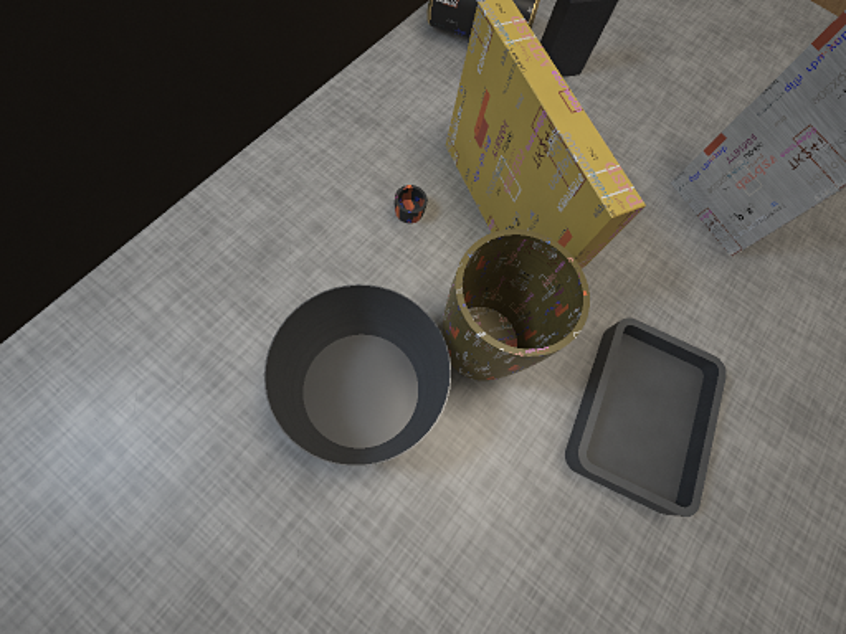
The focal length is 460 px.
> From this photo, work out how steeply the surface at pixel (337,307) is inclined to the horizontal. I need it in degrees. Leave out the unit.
80
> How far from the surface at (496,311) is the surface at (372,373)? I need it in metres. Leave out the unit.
0.133
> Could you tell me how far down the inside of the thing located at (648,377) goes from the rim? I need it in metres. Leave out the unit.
0.021
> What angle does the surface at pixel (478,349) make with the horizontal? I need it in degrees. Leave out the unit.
89
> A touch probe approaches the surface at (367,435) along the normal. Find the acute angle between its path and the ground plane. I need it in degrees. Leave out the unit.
90
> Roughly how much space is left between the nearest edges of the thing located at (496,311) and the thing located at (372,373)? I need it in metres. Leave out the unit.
0.007
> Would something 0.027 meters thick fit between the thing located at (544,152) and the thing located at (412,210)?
yes
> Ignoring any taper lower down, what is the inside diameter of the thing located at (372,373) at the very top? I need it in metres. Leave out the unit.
0.133
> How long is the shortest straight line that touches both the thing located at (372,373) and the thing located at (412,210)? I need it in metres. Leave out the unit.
0.113
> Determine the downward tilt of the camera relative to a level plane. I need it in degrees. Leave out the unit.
69
